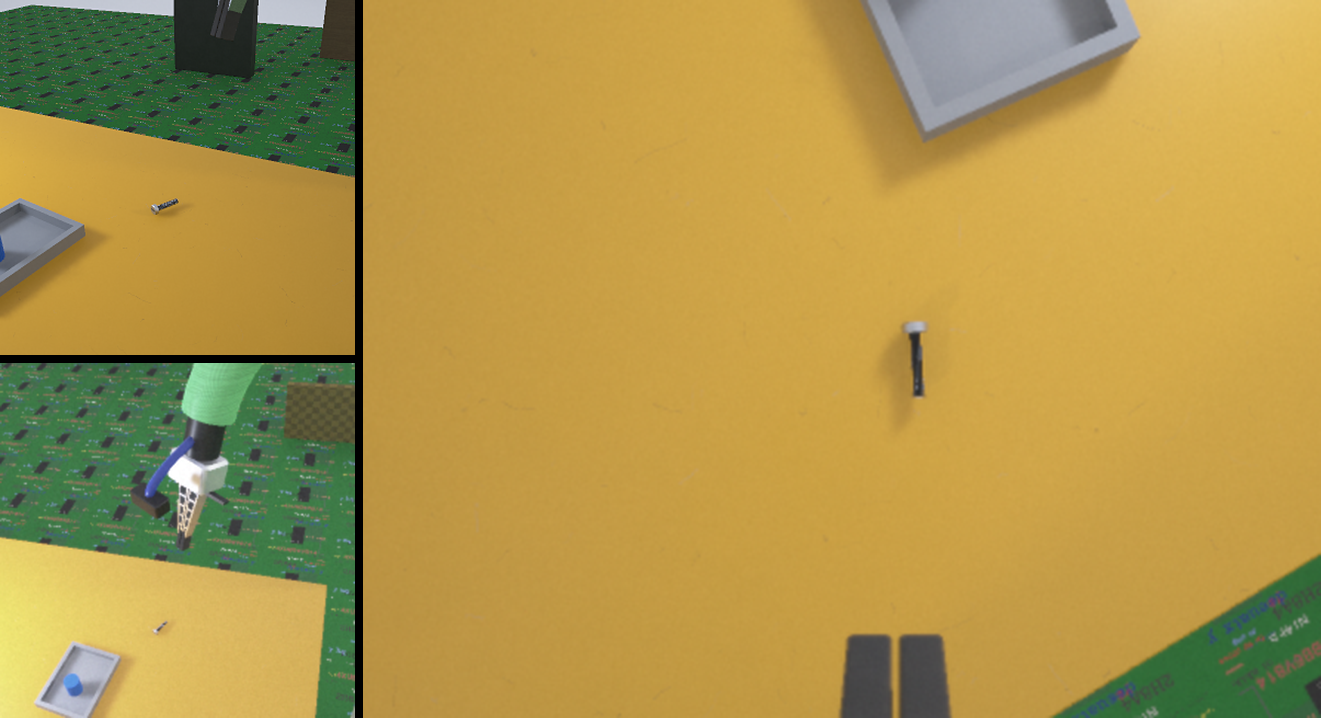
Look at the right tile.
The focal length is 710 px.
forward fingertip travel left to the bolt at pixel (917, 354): 19 centimetres.
